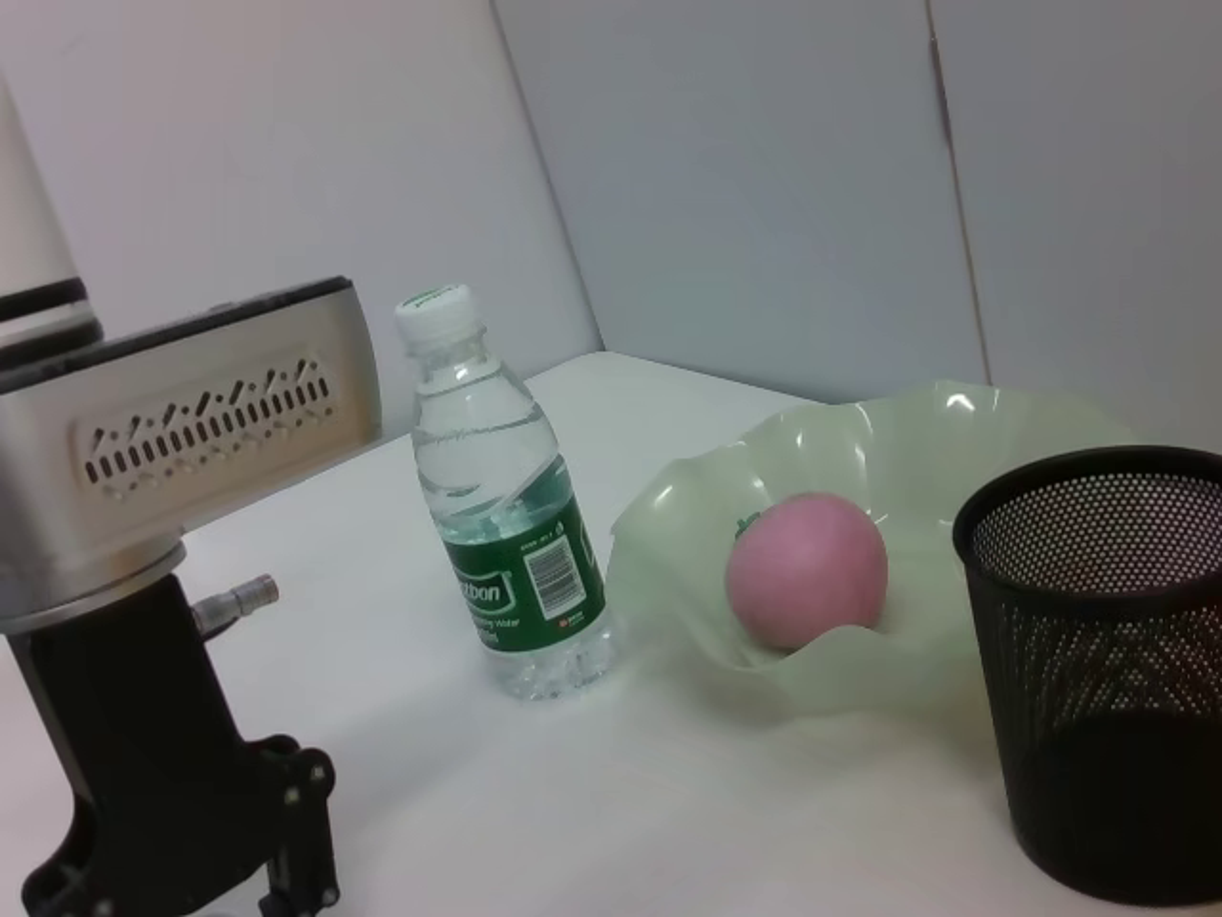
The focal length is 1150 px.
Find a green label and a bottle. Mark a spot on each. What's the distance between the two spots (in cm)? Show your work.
Green label: at (531, 583), depth ~ 47.1 cm
Bottle: at (489, 463), depth ~ 45.7 cm
Gap in the image plane ~ 5.2 cm
Depth gap = 47.1 - 45.7 = 1.4 cm
Distance = sqrt(gap in the image plane**2 + depth gap**2) = sqrt(5.2**2 + 1.4**2) = 5.4 cm
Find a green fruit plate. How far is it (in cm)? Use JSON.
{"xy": [909, 453], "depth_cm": 54.2}
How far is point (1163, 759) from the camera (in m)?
0.303
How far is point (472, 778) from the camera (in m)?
0.463
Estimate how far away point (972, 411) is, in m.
0.525
